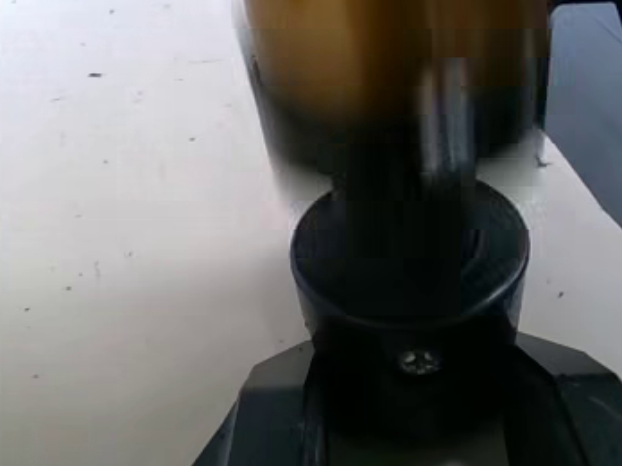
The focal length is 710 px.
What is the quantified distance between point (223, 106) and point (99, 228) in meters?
0.036

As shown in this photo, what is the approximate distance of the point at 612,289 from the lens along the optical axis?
105mm

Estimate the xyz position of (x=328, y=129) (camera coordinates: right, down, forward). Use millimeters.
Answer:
(2, -10, 68)

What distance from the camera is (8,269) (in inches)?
4.64

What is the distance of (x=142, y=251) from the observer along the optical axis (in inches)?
4.62

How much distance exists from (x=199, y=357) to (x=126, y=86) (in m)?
0.069

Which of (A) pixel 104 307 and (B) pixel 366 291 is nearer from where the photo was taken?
(B) pixel 366 291

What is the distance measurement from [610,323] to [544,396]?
0.033m

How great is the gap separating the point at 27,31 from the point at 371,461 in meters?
0.125

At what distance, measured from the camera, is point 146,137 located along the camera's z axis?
137 millimetres

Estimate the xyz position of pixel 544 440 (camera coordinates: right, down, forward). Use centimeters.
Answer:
(2.5, 2.2, 7.3)

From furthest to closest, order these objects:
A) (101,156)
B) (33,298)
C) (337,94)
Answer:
(101,156), (33,298), (337,94)

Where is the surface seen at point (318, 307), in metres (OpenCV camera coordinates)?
(0.001, 0.009, 0.083)

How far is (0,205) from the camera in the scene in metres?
0.128

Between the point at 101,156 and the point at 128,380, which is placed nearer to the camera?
the point at 128,380

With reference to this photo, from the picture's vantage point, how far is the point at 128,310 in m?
0.109

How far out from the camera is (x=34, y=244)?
121 mm

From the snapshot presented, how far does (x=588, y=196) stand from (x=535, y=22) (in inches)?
2.51

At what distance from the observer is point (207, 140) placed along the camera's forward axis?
5.31 inches

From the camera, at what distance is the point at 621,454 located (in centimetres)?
6.3

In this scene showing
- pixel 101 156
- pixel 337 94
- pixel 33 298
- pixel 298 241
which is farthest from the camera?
pixel 101 156
